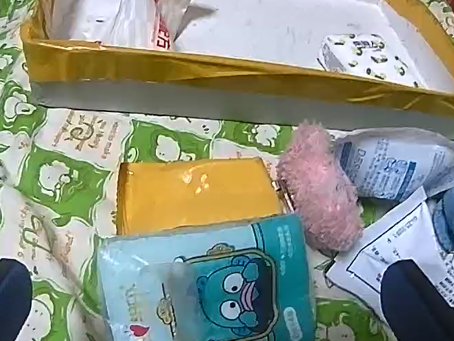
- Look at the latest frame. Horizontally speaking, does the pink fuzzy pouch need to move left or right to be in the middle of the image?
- left
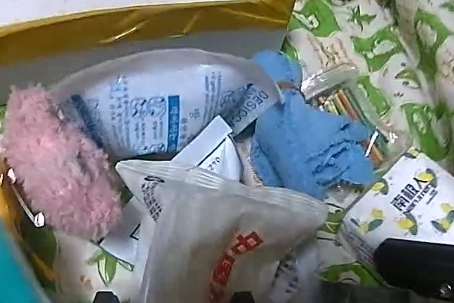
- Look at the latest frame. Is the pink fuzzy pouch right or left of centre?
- left
